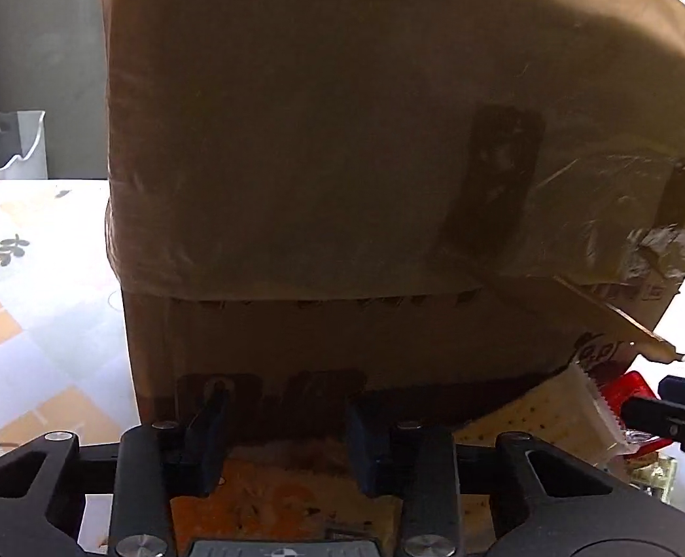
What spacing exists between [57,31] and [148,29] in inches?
50.51

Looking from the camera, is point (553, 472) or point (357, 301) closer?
point (553, 472)

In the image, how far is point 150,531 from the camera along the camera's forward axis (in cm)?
6.1

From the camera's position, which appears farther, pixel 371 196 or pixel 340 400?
pixel 340 400

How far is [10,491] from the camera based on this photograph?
0.069 meters

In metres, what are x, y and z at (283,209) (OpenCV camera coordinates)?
(-0.017, -0.021, 0.145)

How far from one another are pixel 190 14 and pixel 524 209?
0.125 m

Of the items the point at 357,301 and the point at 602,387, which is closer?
the point at 357,301

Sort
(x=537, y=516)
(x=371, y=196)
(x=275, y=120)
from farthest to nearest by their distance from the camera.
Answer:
(x=371, y=196), (x=275, y=120), (x=537, y=516)

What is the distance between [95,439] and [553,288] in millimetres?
217

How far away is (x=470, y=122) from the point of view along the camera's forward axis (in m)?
0.140

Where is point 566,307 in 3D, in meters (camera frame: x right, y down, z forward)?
(0.100, 0.012, 0.201)

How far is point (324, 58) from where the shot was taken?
12.0 cm

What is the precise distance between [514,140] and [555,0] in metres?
0.048

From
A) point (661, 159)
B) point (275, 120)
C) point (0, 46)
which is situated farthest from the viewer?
point (0, 46)

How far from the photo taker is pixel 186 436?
10.3cm

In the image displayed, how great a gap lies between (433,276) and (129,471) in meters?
0.125

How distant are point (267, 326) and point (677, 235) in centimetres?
20.3

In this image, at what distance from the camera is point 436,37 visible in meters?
0.121

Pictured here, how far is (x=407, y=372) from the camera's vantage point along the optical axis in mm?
213

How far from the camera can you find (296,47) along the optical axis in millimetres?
116

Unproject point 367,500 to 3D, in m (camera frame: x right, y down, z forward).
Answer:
(0.012, 0.087, 0.180)

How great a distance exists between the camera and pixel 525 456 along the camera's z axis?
88mm
